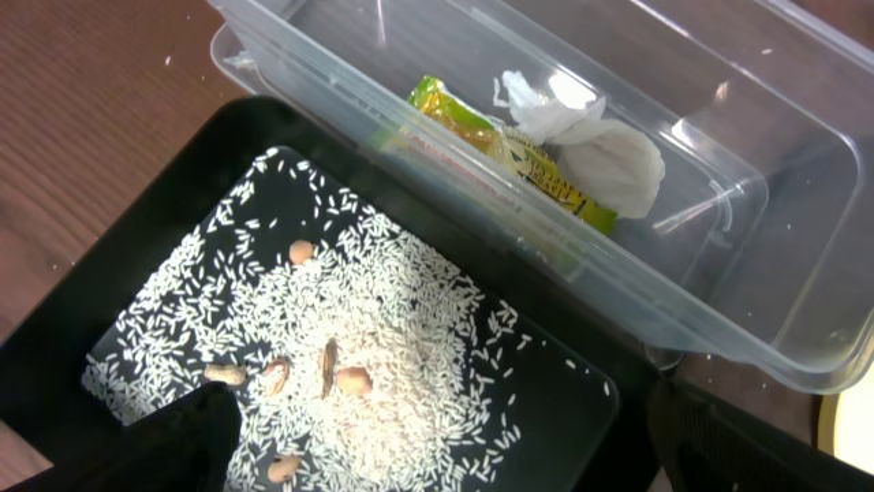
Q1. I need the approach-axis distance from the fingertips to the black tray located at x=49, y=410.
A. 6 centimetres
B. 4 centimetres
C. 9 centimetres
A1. C.

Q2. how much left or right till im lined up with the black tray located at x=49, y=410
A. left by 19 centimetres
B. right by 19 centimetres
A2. A.

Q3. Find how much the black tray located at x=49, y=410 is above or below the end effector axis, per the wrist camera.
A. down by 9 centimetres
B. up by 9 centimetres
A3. A.

